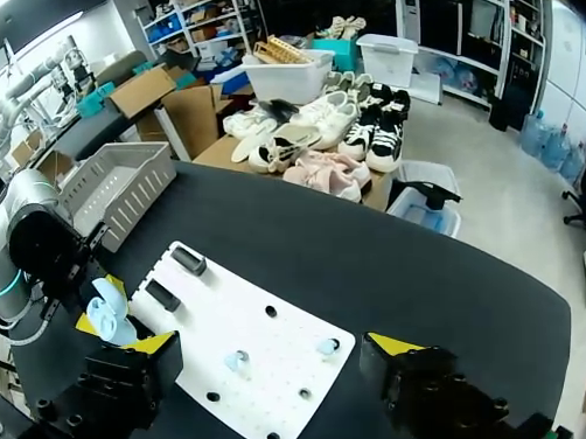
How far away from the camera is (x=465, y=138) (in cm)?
168.7

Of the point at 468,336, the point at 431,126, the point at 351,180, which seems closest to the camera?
the point at 468,336

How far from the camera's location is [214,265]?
0.318 meters

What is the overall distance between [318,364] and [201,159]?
0.914 meters

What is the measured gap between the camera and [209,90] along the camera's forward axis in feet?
4.291

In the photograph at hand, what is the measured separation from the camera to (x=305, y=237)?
13.29 inches

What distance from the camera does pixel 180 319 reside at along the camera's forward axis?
0.892ft

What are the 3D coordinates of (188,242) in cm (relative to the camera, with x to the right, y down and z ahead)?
(-16.4, 3.4, 36.2)

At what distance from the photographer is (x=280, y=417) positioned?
0.622 feet

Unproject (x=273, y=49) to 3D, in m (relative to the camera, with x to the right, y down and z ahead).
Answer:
(-0.077, -0.887, 1.054)

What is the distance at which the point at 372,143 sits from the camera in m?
0.746

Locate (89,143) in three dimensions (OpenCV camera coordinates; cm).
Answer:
(-103.3, -43.8, 91.0)

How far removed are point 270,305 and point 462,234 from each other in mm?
1320

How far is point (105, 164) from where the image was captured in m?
0.562

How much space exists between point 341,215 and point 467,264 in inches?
7.86

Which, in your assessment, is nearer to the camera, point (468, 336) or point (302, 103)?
point (468, 336)

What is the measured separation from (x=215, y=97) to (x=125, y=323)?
1.978 m

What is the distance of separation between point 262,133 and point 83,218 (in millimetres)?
678

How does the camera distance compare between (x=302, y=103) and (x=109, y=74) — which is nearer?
(x=302, y=103)

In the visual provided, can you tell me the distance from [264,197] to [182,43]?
4.323 metres

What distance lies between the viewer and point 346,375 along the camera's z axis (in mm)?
218

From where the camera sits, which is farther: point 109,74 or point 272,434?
point 109,74

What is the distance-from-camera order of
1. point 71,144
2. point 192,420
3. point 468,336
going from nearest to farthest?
1. point 192,420
2. point 468,336
3. point 71,144
